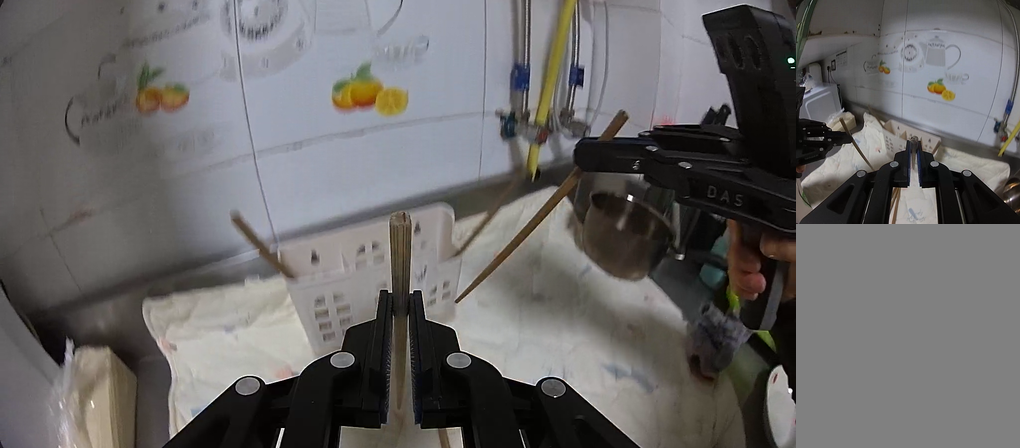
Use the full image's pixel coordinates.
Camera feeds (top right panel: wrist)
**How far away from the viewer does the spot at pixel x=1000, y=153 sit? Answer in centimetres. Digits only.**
26.6

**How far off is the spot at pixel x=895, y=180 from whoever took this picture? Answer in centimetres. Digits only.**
6.2

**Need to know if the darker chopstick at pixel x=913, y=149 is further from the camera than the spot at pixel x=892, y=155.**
no

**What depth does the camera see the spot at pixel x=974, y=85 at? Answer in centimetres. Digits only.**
27.3

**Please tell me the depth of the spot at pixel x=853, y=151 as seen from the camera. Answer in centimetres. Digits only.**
40.6

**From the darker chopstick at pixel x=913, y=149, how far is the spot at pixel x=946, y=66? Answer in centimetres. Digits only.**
28.4

